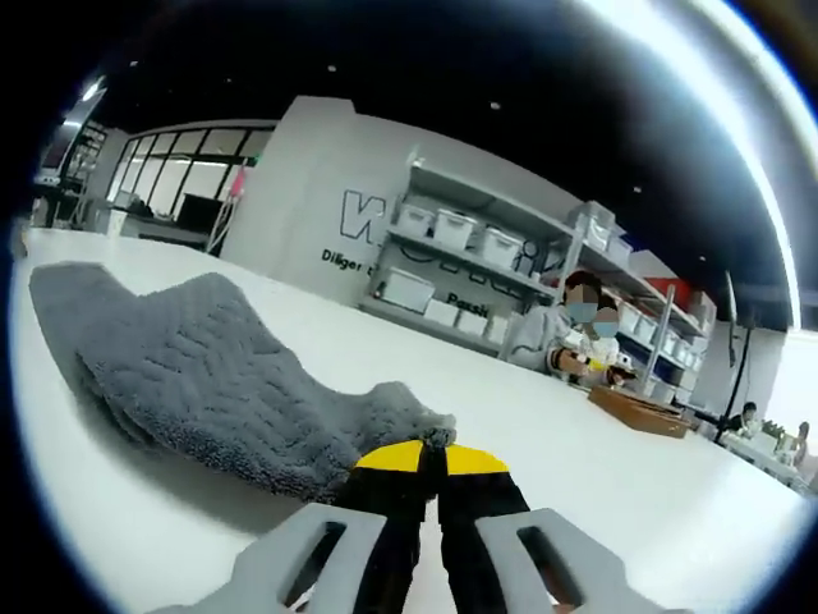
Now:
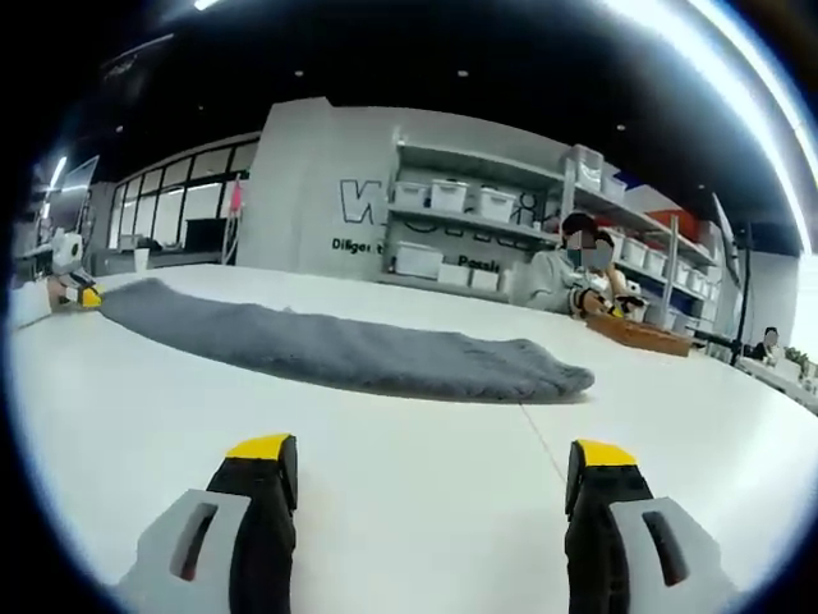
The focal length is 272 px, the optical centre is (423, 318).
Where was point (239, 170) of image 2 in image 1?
[248, 156]
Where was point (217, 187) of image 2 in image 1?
[223, 168]
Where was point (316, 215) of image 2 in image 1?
[312, 221]
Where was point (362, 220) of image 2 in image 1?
[358, 236]
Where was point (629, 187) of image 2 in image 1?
[633, 250]
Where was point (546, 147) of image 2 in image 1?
[559, 198]
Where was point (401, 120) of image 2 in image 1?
[420, 141]
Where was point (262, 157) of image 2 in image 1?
[273, 148]
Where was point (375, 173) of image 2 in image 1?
[382, 190]
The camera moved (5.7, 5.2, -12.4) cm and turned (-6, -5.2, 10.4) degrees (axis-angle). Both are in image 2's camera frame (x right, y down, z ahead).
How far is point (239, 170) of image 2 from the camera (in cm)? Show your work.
Same point in image 1: (248, 156)
Lens distortion: too large to triangulate
Depth by eye ≈ 281.8 cm
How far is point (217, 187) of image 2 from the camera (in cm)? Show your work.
Same point in image 1: (223, 168)
Lens distortion: too large to triangulate
Depth by eye ≈ 284.8 cm
